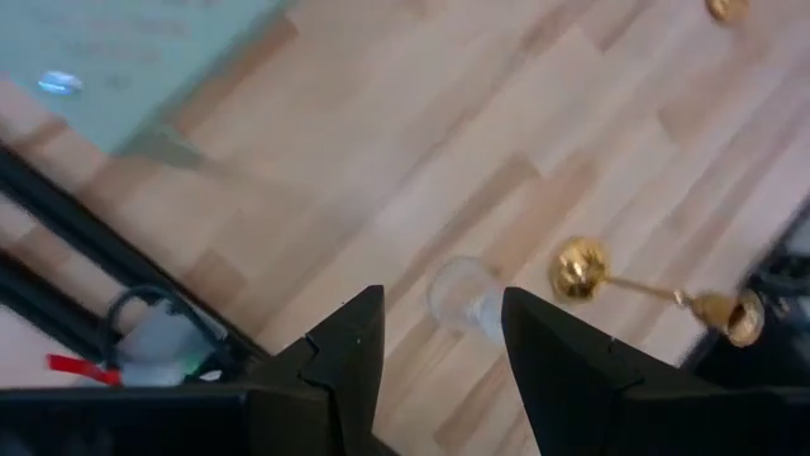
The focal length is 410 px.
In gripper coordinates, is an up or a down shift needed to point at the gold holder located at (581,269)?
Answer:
down
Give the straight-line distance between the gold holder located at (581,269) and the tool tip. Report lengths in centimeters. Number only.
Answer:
32.6
